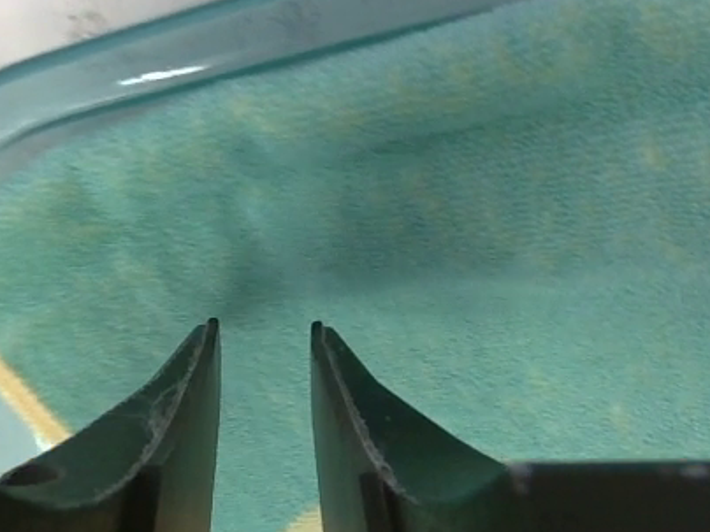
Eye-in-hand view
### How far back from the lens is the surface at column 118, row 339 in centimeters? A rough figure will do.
15

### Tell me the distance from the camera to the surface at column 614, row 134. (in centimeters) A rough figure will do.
11

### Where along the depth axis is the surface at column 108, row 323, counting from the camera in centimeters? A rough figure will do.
15

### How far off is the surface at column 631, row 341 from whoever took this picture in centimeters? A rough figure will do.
15

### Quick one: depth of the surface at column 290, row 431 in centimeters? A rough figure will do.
18

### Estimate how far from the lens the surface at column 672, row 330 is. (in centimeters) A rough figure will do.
15

